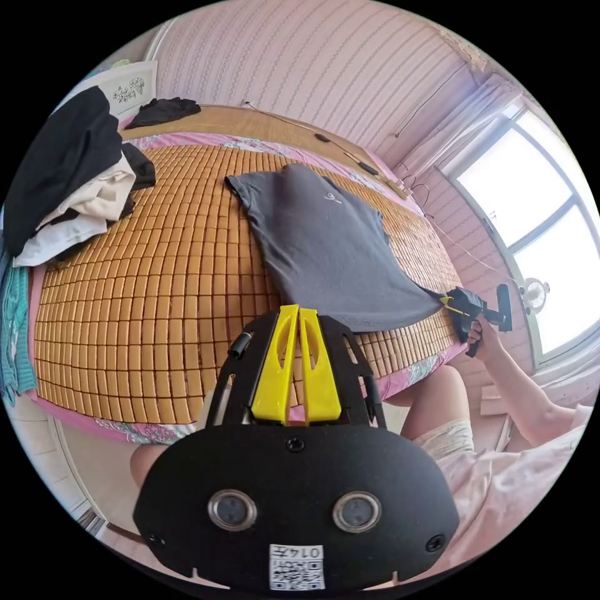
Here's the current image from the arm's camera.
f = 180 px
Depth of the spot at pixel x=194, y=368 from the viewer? 27.2 centimeters
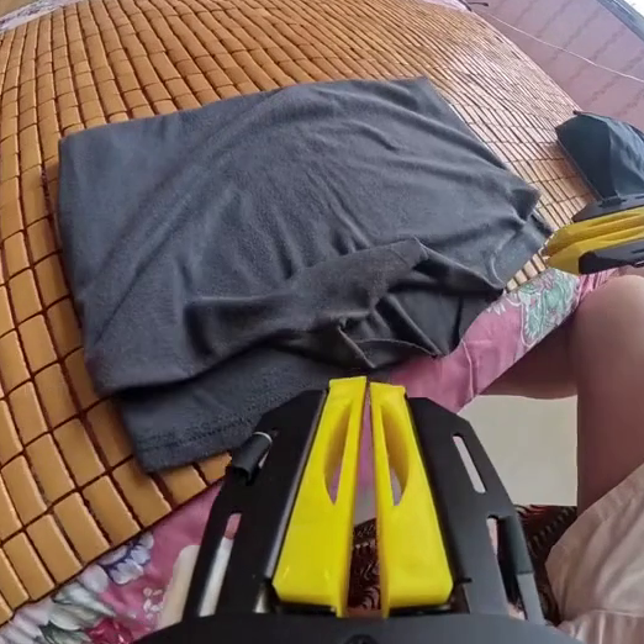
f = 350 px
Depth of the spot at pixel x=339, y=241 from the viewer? 33.9 centimeters
